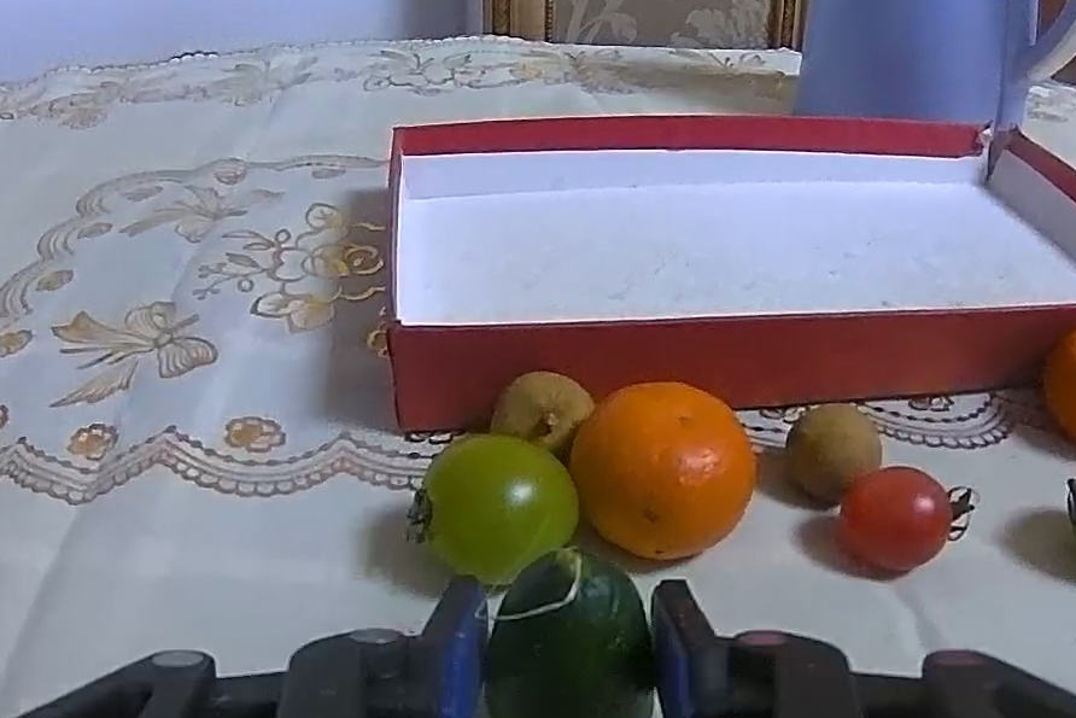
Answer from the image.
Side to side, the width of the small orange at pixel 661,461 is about 4 cm.
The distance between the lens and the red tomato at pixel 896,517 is 20 cm.
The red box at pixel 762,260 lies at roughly 35 cm from the camera.
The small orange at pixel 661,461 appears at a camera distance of 20 cm.
